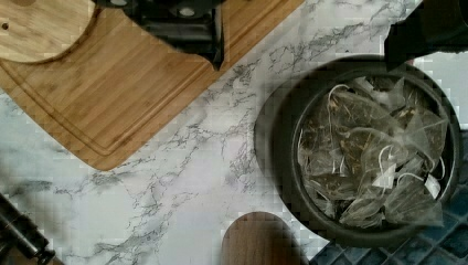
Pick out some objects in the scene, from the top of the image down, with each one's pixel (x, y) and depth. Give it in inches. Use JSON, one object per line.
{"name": "round wooden board", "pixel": [31, 31], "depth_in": 13.5}
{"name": "mesh tea bag", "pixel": [387, 94], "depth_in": 10.4}
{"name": "mesh tea bag", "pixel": [415, 97], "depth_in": 10.5}
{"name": "wooden cutting board", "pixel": [103, 101], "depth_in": 14.7}
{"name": "mesh tea bag", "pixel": [350, 110], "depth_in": 10.4}
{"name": "mesh tea bag", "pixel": [403, 116], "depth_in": 10.2}
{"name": "black round bowl", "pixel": [278, 126], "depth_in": 10.8}
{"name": "mesh tea bag", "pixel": [426, 131], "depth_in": 10.1}
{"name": "mesh tea bag", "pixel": [352, 147], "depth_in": 10.3}
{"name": "mesh tea bag", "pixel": [319, 152], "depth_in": 10.7}
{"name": "mesh tea bag", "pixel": [381, 159], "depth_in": 10.0}
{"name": "mesh tea bag", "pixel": [415, 166], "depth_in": 10.4}
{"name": "mesh tea bag", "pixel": [332, 187], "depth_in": 10.6}
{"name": "mesh tea bag", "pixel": [411, 202], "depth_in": 10.2}
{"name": "mesh tea bag", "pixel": [328, 207], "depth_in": 10.8}
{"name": "mesh tea bag", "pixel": [364, 212], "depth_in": 10.5}
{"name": "black cylindrical object", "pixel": [16, 226], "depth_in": 12.1}

